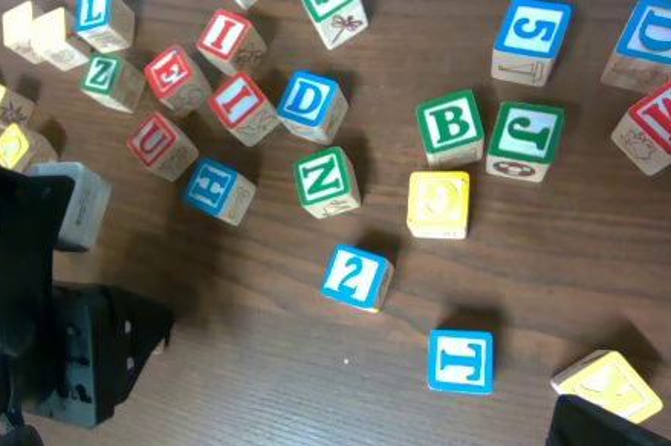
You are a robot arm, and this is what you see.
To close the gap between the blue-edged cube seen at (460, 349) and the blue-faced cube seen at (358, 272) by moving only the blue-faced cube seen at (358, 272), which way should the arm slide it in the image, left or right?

right

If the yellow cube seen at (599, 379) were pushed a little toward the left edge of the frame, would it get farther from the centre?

no

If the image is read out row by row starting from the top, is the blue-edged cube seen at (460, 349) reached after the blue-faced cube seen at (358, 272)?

yes

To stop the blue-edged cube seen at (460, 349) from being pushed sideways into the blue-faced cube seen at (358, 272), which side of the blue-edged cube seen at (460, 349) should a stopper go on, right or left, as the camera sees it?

left

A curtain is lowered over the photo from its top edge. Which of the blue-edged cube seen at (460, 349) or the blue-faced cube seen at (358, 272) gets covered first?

the blue-faced cube

